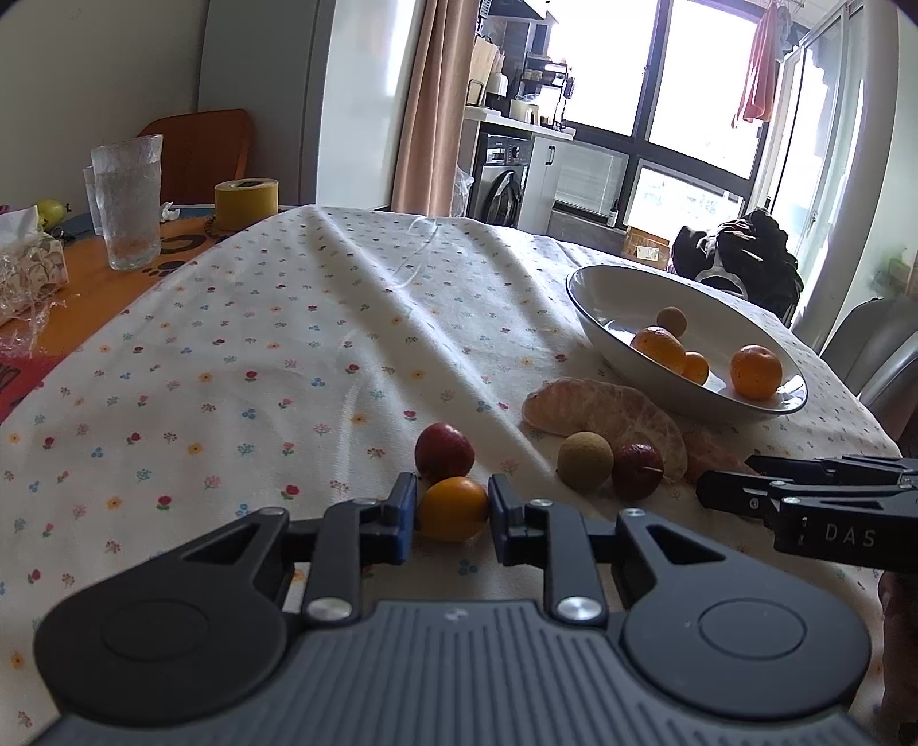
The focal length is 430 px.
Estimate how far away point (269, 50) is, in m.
0.739
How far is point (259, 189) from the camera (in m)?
0.418
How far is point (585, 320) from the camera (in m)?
0.259
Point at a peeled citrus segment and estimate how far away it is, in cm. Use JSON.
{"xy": [603, 411], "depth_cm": 21.4}
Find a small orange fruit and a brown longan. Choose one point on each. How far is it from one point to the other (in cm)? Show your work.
Small orange fruit: at (452, 507), depth ≈ 13.2 cm
Brown longan: at (584, 461), depth ≈ 17.9 cm
Difference across the image ≈ 5.8 cm
Depth difference = 17.9 − 13.2 = 4.7 cm
Distance = √(difference across the image² + depth difference²) = √(5.8² + 4.7²) = 7.5 cm
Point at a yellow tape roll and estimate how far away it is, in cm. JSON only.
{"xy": [247, 202], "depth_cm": 41.5}
